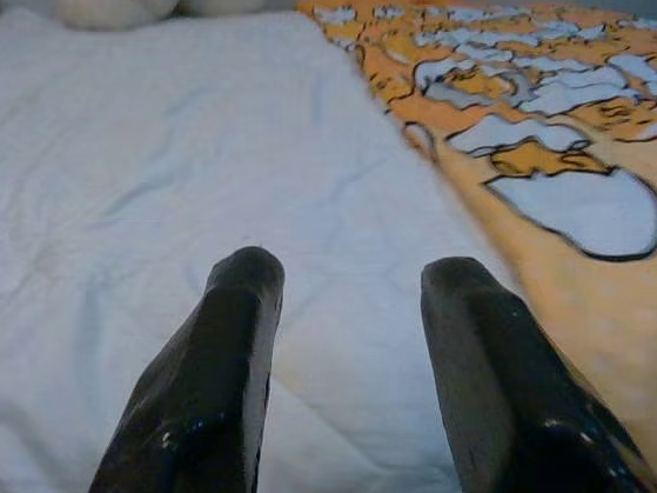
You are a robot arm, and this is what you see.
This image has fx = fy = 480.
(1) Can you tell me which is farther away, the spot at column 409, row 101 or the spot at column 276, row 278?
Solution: spot at column 409, row 101
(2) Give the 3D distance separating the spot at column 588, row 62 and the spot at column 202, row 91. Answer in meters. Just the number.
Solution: 0.610
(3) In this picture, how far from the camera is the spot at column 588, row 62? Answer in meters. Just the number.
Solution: 0.782
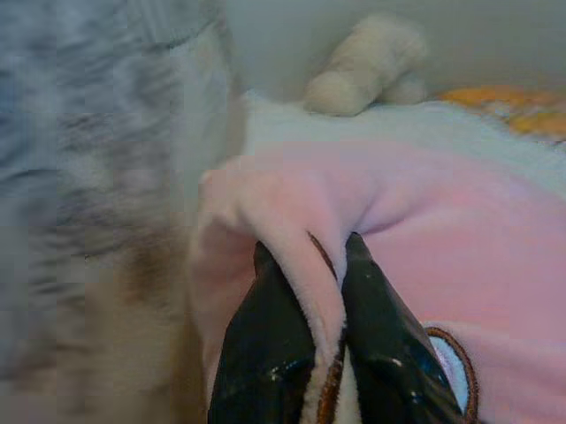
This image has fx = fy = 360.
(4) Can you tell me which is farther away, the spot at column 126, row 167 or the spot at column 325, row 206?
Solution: spot at column 126, row 167
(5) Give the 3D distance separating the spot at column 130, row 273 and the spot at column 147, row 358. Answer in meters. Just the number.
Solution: 0.063
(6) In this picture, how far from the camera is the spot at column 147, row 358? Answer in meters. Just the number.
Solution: 0.263
